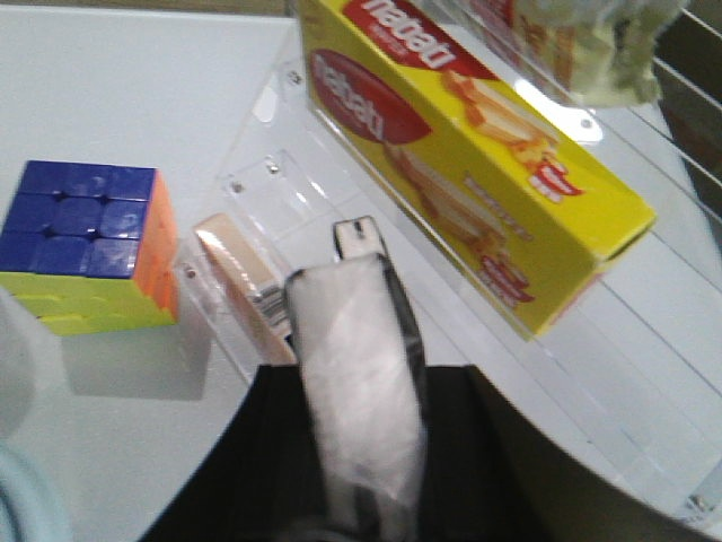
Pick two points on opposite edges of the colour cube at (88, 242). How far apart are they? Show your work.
Physical size: about 12.2 cm
Edges: (88, 164), (88, 332)
Size in the image = 332 - 164 = 168 px
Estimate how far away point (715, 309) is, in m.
0.48
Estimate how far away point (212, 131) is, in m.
0.53
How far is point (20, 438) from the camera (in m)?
0.38
